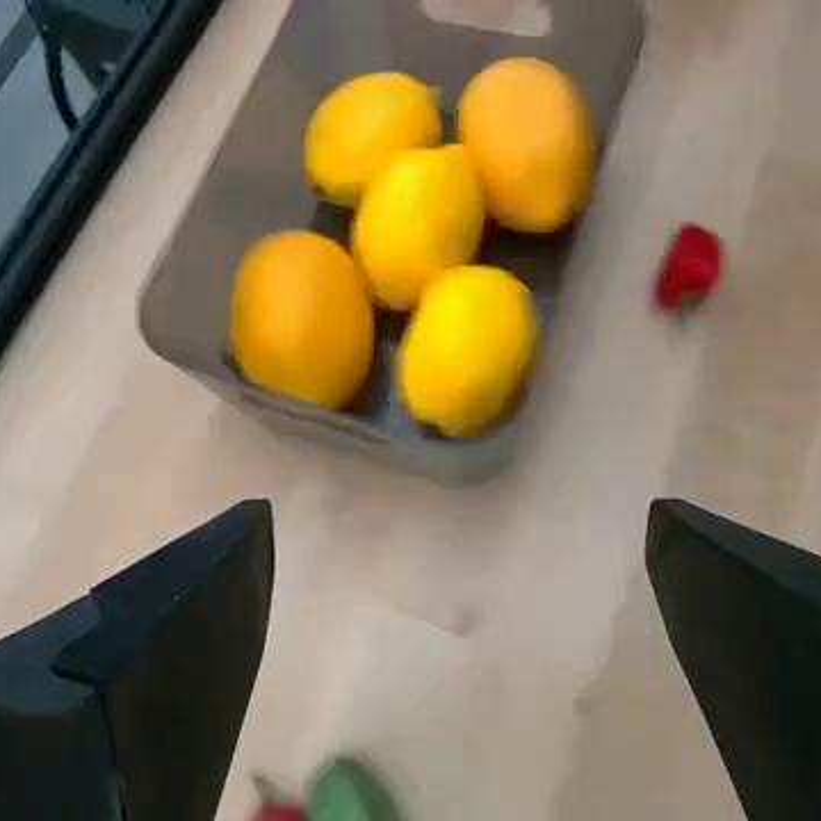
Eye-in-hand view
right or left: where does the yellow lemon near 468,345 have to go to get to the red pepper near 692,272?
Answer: right
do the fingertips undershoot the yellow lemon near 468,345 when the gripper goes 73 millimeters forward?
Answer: yes
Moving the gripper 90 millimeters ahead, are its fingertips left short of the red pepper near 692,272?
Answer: yes
